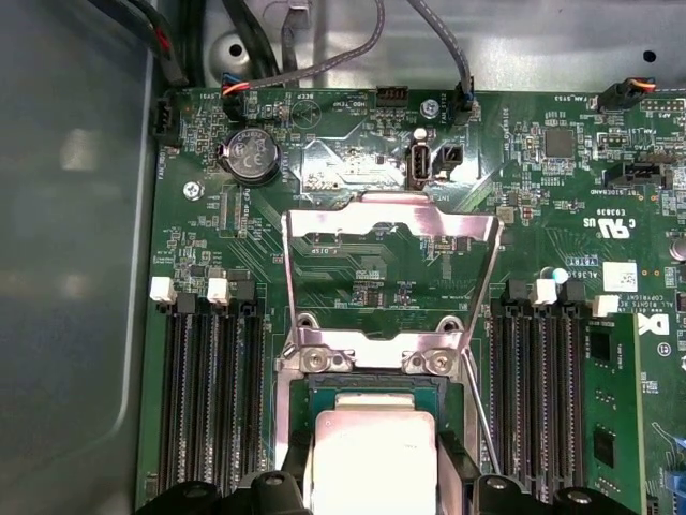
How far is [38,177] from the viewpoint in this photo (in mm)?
112

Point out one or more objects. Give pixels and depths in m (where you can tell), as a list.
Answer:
- green motherboard (354, 140): 0.172 m
- cpu cover (390, 215)
- coin battery (250, 156): 0.166 m

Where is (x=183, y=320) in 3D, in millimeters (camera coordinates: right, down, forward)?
(-61, 22, 161)

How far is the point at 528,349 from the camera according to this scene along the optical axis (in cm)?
15.9

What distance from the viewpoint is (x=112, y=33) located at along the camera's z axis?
0.470 ft

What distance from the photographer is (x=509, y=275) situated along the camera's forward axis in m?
0.17

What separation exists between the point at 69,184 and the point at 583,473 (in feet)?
0.65

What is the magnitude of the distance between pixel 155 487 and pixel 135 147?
129 millimetres

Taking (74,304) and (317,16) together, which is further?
(317,16)

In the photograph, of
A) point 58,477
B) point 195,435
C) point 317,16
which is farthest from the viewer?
point 317,16

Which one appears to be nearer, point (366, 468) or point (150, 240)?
point (366, 468)

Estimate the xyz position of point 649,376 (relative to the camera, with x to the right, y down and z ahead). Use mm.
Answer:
(117, 43, 161)

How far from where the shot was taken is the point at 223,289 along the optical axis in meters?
0.15

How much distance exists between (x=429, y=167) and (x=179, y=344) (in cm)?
11.6

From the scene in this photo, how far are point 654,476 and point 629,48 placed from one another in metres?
0.18

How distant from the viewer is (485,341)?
0.530 feet

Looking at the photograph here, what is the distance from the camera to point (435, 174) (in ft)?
0.56

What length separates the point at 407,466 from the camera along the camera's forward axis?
0.14 m
